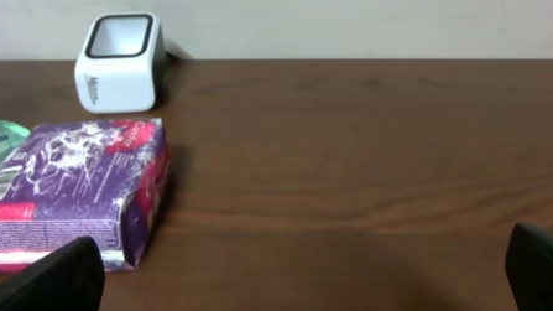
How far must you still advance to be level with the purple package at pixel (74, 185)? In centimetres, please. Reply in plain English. Only counting the approach direction, the purple package at pixel (74, 185) is forward of the fingertip plane by 16.4cm.
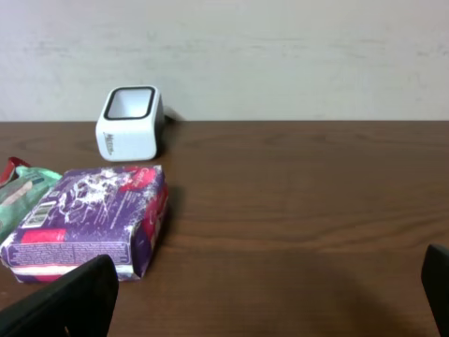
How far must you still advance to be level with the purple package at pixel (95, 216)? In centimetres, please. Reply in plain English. Only counting the approach direction, the purple package at pixel (95, 216) is forward of the fingertip plane by 16.3cm.
